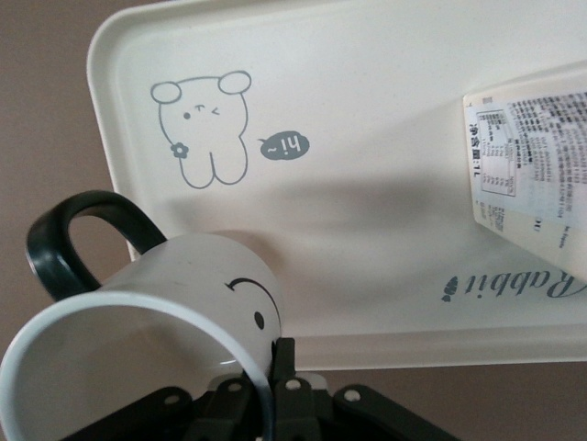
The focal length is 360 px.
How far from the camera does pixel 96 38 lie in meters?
0.189

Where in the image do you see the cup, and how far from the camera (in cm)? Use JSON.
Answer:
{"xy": [175, 304], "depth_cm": 11.0}

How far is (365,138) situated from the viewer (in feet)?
0.649

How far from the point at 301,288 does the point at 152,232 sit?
98 millimetres

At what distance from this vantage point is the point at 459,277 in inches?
8.34

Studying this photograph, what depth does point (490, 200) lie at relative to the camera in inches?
6.91

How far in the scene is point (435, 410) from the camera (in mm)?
237

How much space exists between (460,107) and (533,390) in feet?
0.602

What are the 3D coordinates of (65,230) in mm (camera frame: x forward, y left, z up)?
(126, 83, -2)

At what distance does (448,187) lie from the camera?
20.0 centimetres

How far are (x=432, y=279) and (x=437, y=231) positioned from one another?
3.0cm

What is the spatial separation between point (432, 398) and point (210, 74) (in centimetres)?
24.6

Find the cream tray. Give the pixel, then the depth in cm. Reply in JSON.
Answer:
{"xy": [367, 120], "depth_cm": 19.5}

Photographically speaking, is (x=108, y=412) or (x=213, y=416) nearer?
(x=213, y=416)

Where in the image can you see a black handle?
[74,234]

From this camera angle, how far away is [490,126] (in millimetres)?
166

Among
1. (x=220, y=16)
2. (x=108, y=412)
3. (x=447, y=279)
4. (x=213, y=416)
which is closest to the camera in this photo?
(x=213, y=416)

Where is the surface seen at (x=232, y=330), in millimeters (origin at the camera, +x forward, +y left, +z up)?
(117, 21, -35)

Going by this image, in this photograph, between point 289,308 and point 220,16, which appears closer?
point 220,16

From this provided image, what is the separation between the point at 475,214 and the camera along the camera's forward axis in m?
0.198
